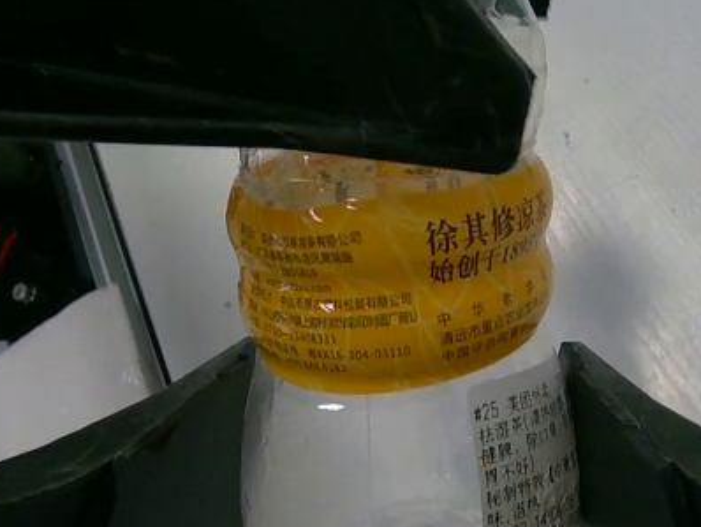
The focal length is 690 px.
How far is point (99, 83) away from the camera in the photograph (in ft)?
0.284

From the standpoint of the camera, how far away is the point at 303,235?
10.0cm

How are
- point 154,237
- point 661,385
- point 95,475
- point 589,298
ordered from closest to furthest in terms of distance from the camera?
point 95,475 → point 661,385 → point 589,298 → point 154,237

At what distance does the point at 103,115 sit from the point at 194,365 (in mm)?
303

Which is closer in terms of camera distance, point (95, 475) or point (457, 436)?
point (95, 475)

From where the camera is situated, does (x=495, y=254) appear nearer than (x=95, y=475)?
No

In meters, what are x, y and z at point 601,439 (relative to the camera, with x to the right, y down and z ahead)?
(0.039, 0.027, 0.103)

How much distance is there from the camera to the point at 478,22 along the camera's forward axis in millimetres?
77

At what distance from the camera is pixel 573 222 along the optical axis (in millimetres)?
305

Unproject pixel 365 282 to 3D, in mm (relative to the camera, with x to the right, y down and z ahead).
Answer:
(2, 3, 100)

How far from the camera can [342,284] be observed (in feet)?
0.330

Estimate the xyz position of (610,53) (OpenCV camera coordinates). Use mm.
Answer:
(126, -102, 322)

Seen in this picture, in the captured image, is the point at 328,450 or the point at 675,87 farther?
the point at 675,87

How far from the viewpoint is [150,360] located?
0.385 metres

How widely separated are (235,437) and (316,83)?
0.228 feet

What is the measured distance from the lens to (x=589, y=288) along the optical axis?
293 mm

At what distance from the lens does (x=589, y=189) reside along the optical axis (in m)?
0.306

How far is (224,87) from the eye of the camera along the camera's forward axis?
86mm

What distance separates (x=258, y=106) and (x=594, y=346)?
0.776 feet

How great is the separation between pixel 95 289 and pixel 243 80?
0.353 m

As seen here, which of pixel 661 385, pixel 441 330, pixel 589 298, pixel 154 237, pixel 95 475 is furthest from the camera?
pixel 154 237
